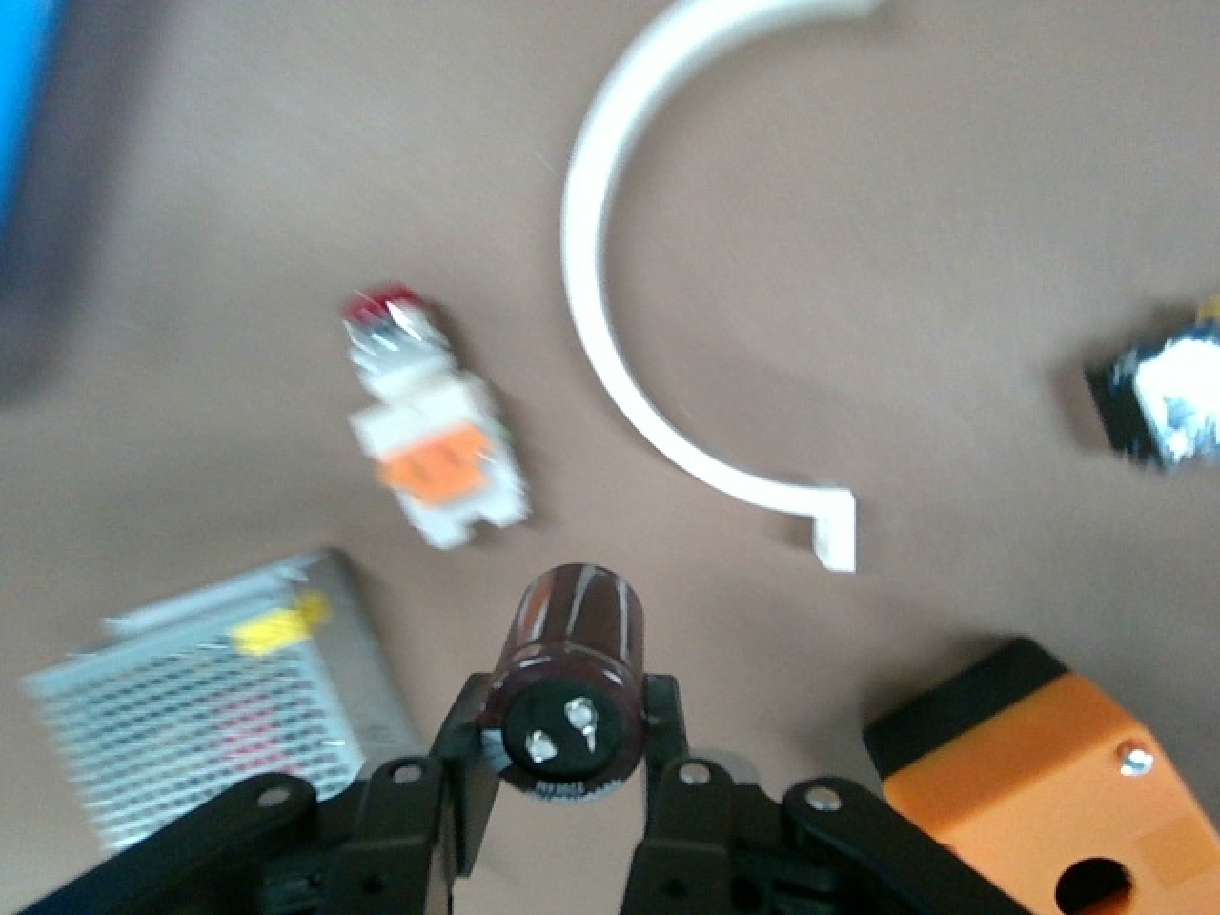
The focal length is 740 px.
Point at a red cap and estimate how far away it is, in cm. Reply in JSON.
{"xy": [386, 304], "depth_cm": 23.1}
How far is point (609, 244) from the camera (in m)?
0.24
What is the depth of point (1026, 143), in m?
0.23
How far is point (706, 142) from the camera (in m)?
0.24
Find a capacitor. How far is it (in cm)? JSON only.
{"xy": [567, 668], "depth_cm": 12.7}
